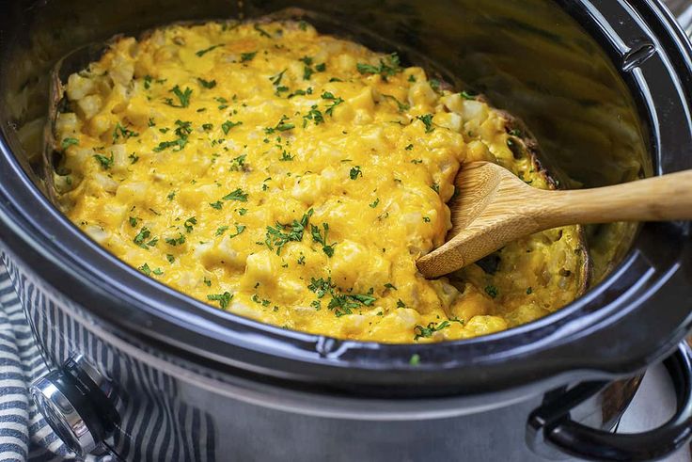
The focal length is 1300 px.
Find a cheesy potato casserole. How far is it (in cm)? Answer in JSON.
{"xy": [299, 183], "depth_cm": 58.1}
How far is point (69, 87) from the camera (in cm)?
63.0
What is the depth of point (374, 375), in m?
0.449
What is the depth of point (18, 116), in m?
0.580
